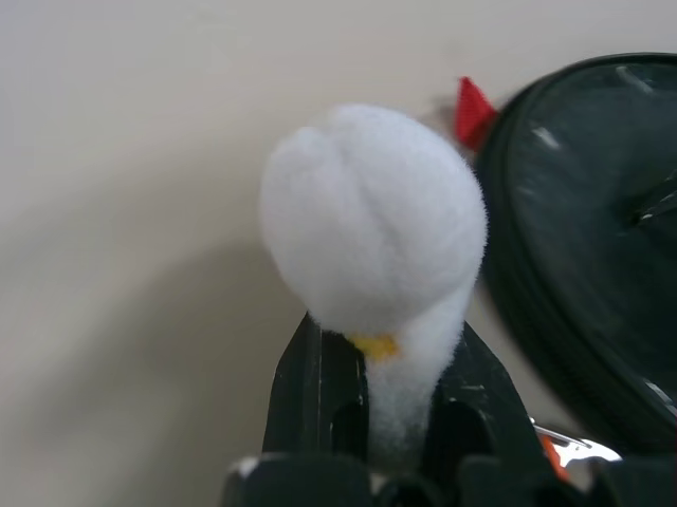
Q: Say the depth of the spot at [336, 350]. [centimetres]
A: 6.6 centimetres
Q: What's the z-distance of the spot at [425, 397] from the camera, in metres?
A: 0.062 metres
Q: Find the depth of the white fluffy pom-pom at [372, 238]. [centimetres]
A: 5.6 centimetres
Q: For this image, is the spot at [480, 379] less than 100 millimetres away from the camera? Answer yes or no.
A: yes
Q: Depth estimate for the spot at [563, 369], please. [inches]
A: 4.7 inches
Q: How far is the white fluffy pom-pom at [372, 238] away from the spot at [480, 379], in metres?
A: 0.027 metres
